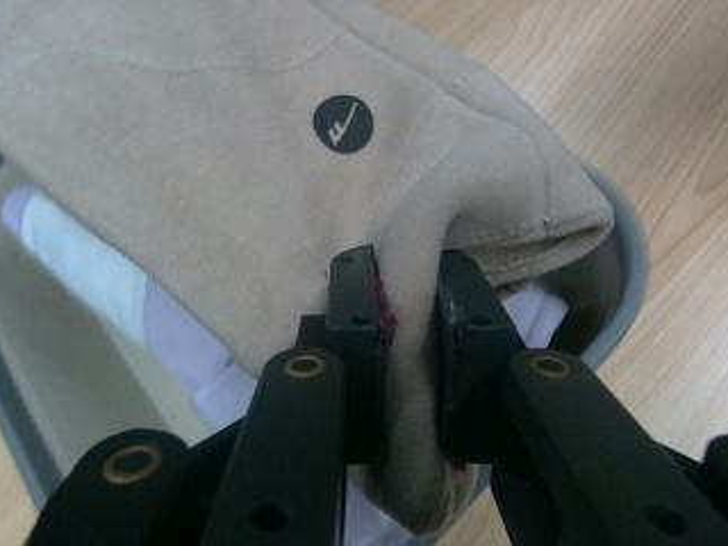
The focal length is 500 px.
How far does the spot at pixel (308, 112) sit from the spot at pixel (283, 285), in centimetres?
It comes to 5.4 centimetres.

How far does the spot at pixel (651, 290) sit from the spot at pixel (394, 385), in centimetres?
It comes to 17.3 centimetres.

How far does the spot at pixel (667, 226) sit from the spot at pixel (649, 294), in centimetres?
It comes to 3.4 centimetres.

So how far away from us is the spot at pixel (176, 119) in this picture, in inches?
About 5.1 inches from the camera.

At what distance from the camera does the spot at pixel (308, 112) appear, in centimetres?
Roughly 13.6 centimetres.

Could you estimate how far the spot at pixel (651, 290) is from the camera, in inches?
Somewhere near 8.4 inches.

